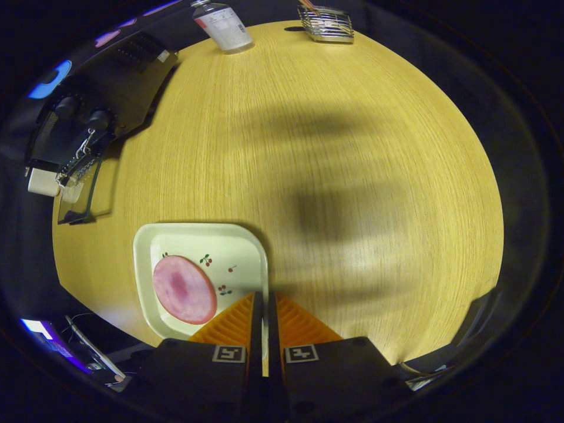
* **viewer distance to the square plate at (x=148, y=247) (m):** 0.17
* **Euclidean the square plate at (x=148, y=247)–the wooden table at (x=324, y=177) (m):** 0.20
* **estimated 3D distance, the spot at pixel (x=379, y=96) to the spot at pixel (x=292, y=143) (m):** 0.11
* **farther from camera (the spot at pixel (x=359, y=343) vs the wooden table at (x=324, y=177)):** wooden table at (x=324, y=177)
* **closer one (the spot at pixel (x=353, y=186), the spot at pixel (x=244, y=84)):** spot at pixel (x=353, y=186)
* **camera-to-spot at pixel (x=287, y=298) distance (m):** 0.13
* **the spot at pixel (x=379, y=96) camera depth (m):** 0.14
